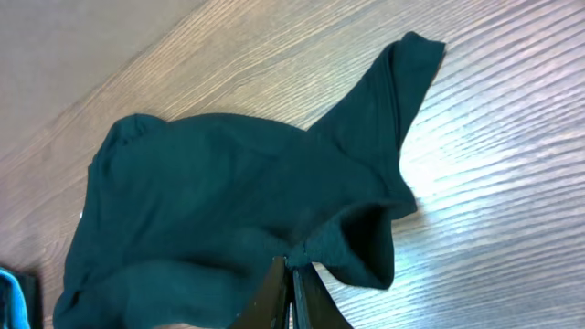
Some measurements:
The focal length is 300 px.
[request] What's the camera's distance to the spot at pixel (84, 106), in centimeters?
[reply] 56.9 centimeters.
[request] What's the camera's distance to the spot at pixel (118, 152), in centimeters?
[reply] 46.7 centimeters.
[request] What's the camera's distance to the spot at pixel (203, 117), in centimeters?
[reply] 41.6 centimeters.
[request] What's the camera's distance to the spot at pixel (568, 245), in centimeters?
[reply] 23.2 centimeters.
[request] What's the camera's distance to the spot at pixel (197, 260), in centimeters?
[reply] 38.3 centimeters.
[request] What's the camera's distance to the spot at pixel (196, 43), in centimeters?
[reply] 45.5 centimeters.
